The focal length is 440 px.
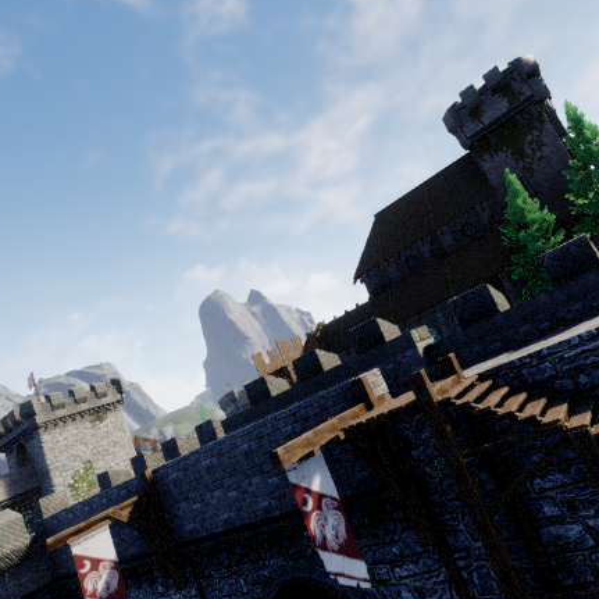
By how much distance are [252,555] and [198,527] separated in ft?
6.99

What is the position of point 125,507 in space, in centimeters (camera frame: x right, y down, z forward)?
(-560, 684, 1594)

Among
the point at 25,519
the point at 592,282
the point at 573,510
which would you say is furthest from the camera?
the point at 25,519

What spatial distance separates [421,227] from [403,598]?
1268 inches

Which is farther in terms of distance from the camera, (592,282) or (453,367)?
(592,282)

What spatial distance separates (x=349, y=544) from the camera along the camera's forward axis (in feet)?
29.4

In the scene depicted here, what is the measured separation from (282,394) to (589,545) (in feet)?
36.7

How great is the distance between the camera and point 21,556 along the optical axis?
21035mm

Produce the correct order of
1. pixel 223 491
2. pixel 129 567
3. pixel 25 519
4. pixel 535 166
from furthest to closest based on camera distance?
pixel 25 519 > pixel 535 166 > pixel 129 567 > pixel 223 491

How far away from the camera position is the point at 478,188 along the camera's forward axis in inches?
1404

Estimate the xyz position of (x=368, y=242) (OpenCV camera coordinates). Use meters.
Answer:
(7.15, -5.79, 43.84)

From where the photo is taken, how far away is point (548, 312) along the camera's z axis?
1155 cm

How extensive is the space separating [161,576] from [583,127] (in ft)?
105

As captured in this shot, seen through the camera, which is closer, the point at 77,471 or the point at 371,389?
the point at 371,389

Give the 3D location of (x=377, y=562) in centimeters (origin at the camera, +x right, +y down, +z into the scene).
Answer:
(209, 678, 1168)

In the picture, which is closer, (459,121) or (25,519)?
(459,121)

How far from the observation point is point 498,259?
105 feet

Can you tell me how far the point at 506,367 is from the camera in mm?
9134

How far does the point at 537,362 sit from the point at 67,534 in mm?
14212

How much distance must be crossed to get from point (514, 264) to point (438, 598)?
25.6m

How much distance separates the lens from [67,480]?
5496 cm

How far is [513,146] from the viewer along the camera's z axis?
3327cm

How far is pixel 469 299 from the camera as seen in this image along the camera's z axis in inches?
520
